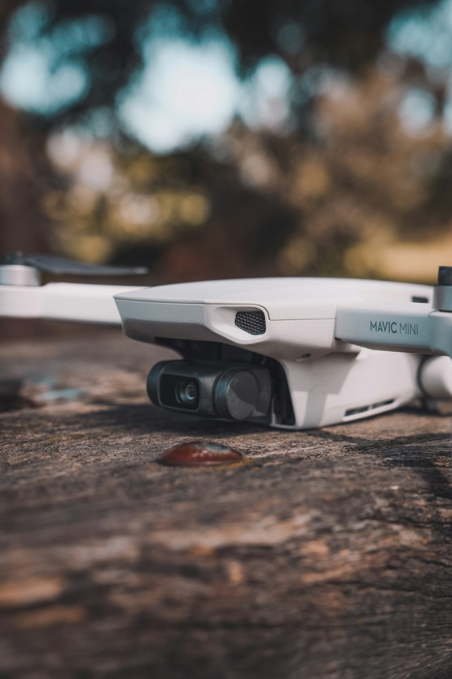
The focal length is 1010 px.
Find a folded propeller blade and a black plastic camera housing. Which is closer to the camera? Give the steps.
Folded propeller blade: at (70, 266), depth ≈ 39.4 cm
Black plastic camera housing: at (212, 389), depth ≈ 30.3 cm
Comparison: 30.3 < 39.4
Answer: black plastic camera housing
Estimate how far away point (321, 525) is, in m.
0.257
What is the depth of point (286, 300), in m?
0.304
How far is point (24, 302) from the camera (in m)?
0.389
